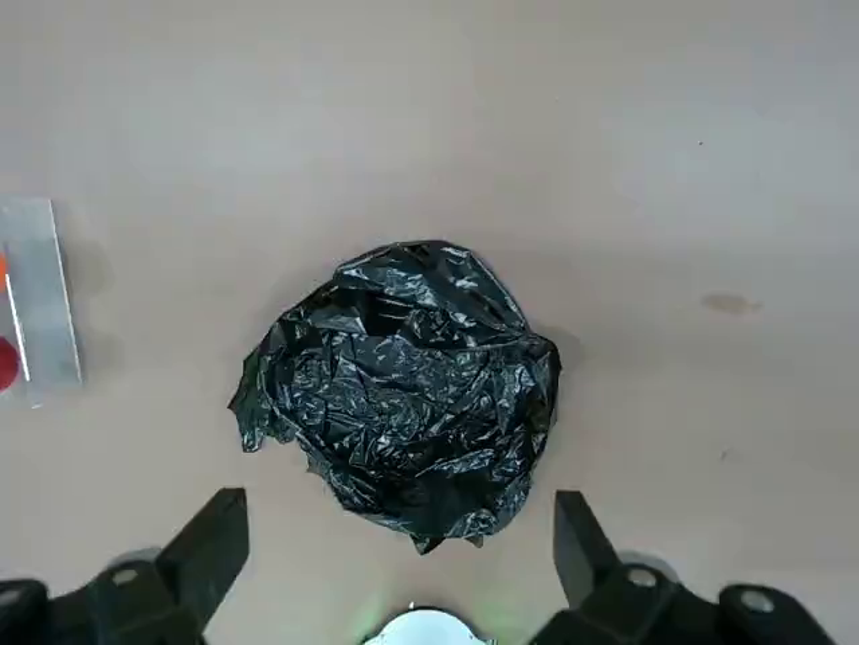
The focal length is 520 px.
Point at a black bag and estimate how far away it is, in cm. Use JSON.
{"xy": [410, 376], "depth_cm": 63.9}
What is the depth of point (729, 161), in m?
0.59
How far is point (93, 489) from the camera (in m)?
0.69
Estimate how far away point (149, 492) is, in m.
0.69
